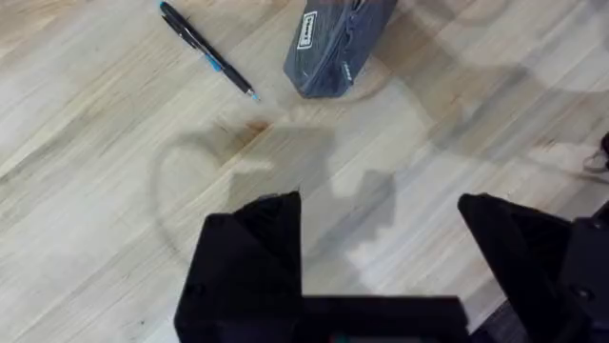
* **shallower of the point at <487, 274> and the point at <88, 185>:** The point at <88, 185>.
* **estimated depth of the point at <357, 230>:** 16.2 in.
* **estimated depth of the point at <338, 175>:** 16.0 in.
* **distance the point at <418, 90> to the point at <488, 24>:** 4.9 in.
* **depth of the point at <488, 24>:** 16.9 in.
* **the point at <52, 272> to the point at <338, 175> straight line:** 12.9 in.
